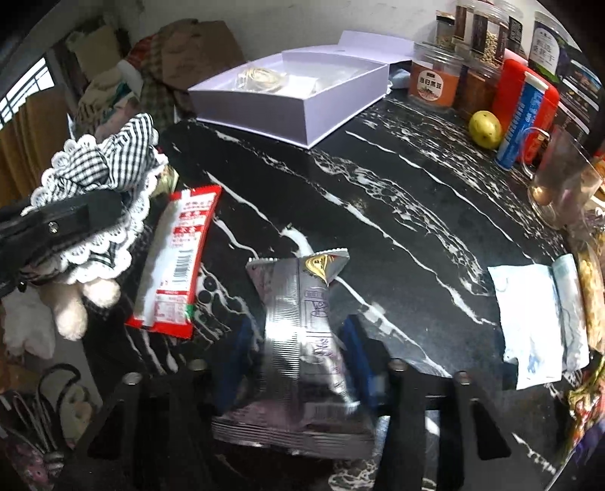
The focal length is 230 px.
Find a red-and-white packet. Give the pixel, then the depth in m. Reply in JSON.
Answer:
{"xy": [178, 261], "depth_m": 0.160}

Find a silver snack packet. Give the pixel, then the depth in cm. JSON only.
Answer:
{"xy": [299, 302], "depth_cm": 10.3}

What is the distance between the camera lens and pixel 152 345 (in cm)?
13.8

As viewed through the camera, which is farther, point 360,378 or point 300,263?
point 300,263

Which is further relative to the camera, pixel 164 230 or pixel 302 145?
pixel 302 145

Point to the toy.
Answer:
(106, 166)

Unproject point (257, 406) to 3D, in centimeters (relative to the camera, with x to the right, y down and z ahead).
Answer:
(-1.7, 6.2, 8.1)

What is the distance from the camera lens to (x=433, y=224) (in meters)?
0.169

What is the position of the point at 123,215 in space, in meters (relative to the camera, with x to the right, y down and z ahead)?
(-0.089, -0.022, 0.092)

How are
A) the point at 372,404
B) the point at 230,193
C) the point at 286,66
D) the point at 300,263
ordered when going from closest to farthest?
the point at 372,404 < the point at 300,263 < the point at 230,193 < the point at 286,66

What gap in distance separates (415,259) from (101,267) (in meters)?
0.196

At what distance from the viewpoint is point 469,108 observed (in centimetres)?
24.5

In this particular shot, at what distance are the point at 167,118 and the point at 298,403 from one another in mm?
887

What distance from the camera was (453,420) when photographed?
49 millimetres

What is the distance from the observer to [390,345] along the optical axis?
12.9cm

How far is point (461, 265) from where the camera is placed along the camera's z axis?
0.149 m

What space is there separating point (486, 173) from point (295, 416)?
1.006 feet

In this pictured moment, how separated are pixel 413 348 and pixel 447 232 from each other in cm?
10.2

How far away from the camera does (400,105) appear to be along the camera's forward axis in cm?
28.3

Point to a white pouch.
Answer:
(529, 321)

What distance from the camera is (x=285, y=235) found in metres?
0.175

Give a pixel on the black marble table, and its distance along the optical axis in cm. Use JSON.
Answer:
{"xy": [397, 212], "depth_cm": 17.8}
